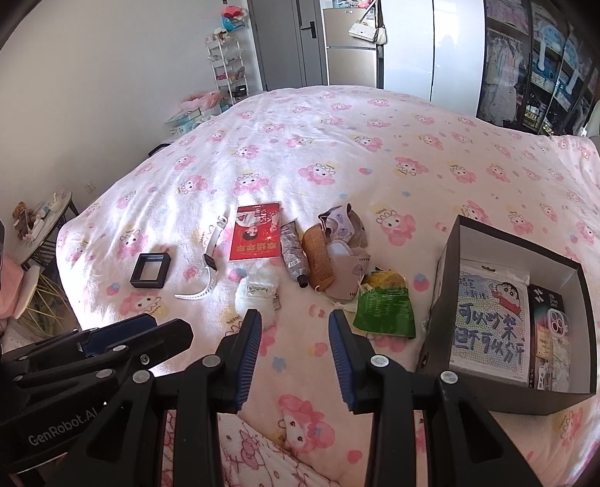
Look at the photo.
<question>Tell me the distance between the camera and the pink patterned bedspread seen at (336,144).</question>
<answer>about 0.626 meters</answer>
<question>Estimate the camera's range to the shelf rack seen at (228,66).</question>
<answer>about 1.867 meters</answer>
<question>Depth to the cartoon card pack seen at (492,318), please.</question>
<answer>about 0.245 meters</answer>
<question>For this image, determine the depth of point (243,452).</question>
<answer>about 0.154 meters</answer>
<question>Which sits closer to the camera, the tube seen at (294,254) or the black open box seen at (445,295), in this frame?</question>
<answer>the black open box</answer>
